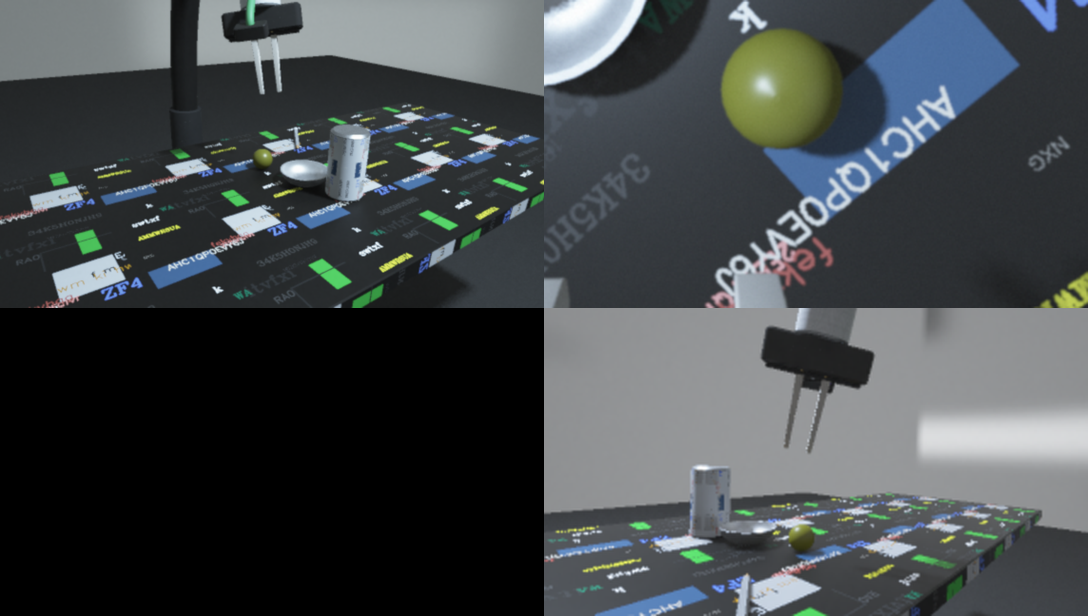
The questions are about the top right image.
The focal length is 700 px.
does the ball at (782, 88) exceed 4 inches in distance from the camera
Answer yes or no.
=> yes
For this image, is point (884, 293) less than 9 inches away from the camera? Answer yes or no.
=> no
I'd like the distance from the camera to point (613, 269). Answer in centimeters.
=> The range from the camera to point (613, 269) is 27.5 centimeters.
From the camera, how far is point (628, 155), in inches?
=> Along the camera's viewing axis, point (628, 155) is 10.4 inches out.
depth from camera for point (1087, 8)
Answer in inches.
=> The camera is separated from point (1087, 8) by 9.8 inches.
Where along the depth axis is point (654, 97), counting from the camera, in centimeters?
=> The distance from the camera to point (654, 97) is 25.9 centimeters.
